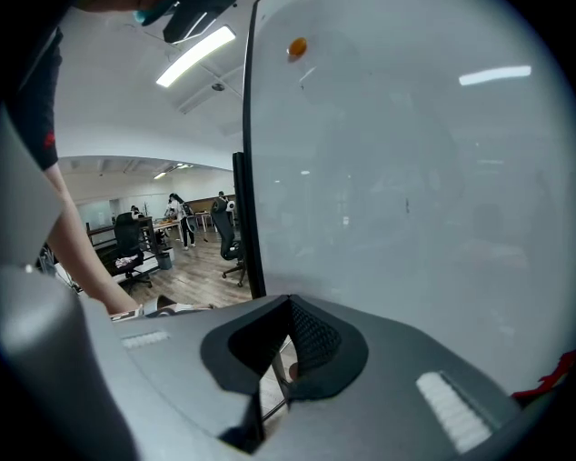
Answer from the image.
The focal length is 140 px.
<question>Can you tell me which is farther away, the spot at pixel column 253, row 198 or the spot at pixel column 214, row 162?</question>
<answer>The spot at pixel column 214, row 162.</answer>
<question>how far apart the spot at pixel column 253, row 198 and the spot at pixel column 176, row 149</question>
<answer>3.78 m.</answer>
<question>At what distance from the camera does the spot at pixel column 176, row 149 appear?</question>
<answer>2.37 m.</answer>
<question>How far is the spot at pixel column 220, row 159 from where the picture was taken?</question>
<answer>3.72 m.</answer>
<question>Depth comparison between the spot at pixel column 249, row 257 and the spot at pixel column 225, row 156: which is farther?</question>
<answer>The spot at pixel column 225, row 156.</answer>
